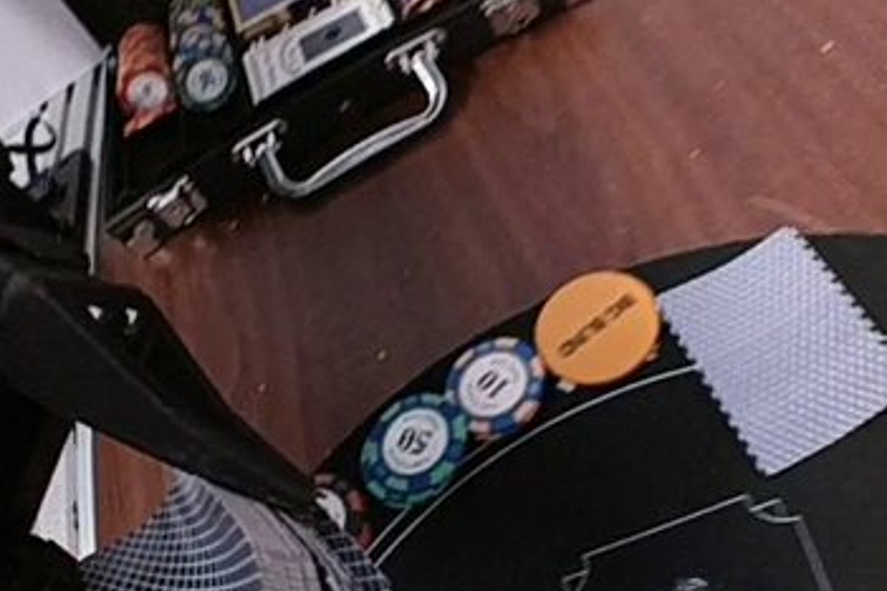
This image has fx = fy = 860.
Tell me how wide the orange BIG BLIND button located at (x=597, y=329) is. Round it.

I'd estimate 5cm.

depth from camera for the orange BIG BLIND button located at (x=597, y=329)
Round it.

It's about 33cm away.

